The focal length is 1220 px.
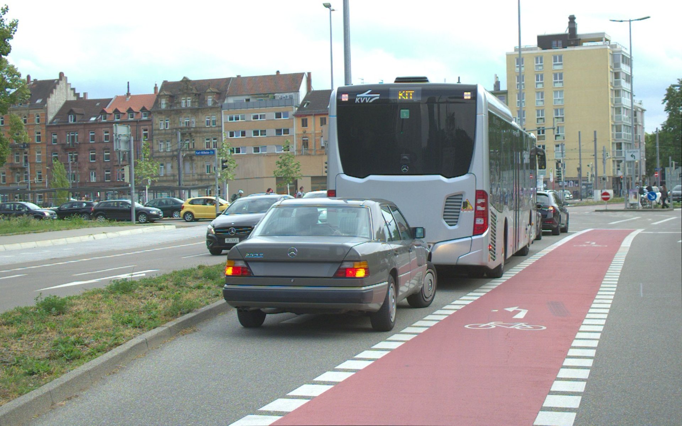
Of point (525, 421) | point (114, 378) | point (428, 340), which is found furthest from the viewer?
point (428, 340)

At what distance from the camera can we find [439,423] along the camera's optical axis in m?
8.02

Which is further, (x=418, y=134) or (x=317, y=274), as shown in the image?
(x=418, y=134)

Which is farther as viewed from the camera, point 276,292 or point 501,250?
point 501,250

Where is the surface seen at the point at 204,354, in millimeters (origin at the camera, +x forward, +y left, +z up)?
(11311, 1247, -1347)

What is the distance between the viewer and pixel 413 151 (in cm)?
1858

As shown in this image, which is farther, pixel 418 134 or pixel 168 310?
pixel 418 134

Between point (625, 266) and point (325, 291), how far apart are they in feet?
45.4

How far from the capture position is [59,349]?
10.9 meters

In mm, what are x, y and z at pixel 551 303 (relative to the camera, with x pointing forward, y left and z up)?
(16810, -2944, -1301)

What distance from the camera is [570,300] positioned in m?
17.3

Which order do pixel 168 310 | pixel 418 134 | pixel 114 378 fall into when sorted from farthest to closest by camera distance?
pixel 418 134
pixel 168 310
pixel 114 378

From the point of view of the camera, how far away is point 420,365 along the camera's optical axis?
10717mm

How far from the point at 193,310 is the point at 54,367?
4.34m

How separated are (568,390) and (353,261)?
3328 millimetres

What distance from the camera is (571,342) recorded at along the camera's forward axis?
12420 millimetres

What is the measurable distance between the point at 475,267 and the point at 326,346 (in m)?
8.05

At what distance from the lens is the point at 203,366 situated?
10.5 m

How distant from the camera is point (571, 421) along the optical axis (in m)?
8.16

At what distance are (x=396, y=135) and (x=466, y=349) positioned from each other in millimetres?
7215

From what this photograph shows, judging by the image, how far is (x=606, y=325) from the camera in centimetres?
1409

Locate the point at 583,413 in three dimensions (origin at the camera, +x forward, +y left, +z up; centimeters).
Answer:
(840, -169, -141)

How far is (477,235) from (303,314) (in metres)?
6.49
